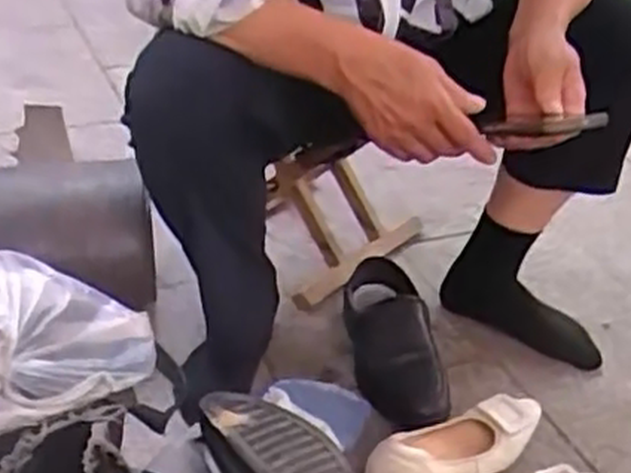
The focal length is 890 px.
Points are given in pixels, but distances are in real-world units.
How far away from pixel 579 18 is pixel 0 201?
746mm

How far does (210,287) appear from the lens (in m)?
1.077

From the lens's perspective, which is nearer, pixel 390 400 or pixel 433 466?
pixel 433 466

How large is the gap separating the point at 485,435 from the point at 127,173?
56.8cm

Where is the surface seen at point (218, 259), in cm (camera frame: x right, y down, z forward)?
(-11.6, 2.8, 105.4)

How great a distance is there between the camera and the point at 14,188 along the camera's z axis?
3.871ft

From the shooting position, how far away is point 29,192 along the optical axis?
46.50 inches

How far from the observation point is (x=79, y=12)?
242.9cm

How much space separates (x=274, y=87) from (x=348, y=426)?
354mm

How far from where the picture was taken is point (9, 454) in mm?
636

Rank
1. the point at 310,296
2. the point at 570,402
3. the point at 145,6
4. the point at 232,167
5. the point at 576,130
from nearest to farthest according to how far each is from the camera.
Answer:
1. the point at 576,130
2. the point at 145,6
3. the point at 232,167
4. the point at 570,402
5. the point at 310,296

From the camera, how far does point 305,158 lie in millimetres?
1130

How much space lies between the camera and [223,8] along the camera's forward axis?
0.785 meters

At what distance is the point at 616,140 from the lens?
986 millimetres

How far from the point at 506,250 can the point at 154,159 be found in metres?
0.468

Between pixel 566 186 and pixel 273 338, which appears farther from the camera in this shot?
pixel 273 338

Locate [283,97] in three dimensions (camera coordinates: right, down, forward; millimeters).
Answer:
(-30, -131, 845)

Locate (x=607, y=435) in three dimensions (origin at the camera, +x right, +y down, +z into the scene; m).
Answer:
(0.341, 0.232, 1.021)

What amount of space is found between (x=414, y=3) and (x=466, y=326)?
0.459 m

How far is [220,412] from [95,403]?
124 millimetres

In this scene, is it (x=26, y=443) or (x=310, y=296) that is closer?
(x=26, y=443)

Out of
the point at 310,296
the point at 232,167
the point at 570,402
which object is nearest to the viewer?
the point at 232,167

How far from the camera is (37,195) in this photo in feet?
3.850
